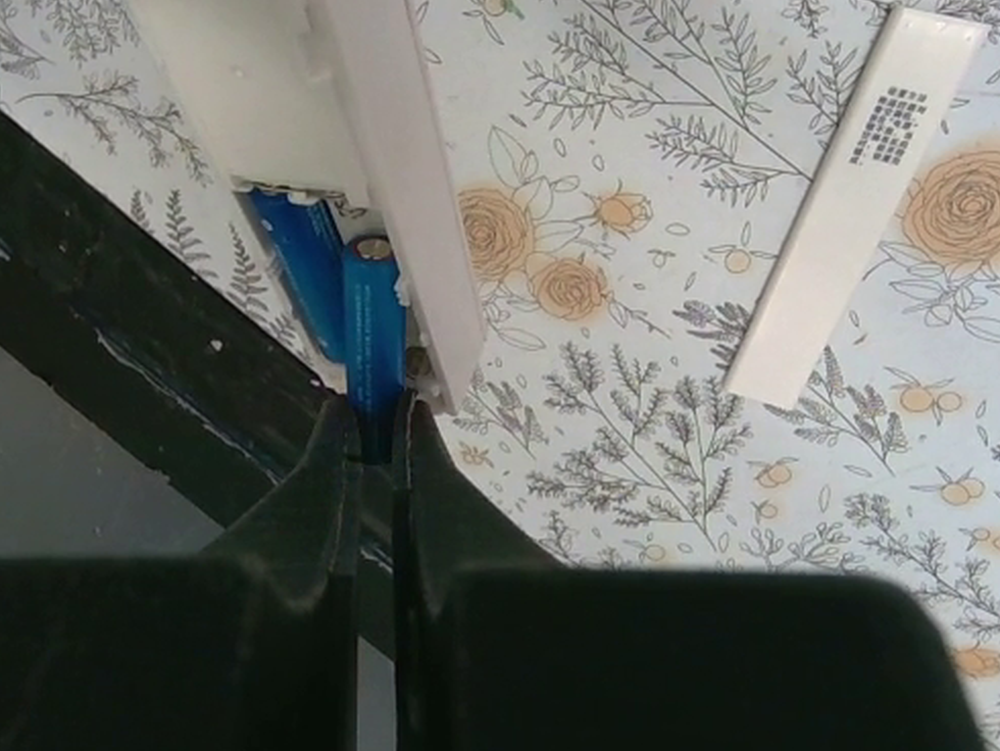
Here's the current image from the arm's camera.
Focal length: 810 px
The distance of the flat white rectangular back cover at x=850, y=205 from the floral-print table mat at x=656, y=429 is about 11.9 cm.
Looking at the flat white rectangular back cover and the floral-print table mat, the one further back is the floral-print table mat.
The estimate for the length of the flat white rectangular back cover is 14.9 cm.
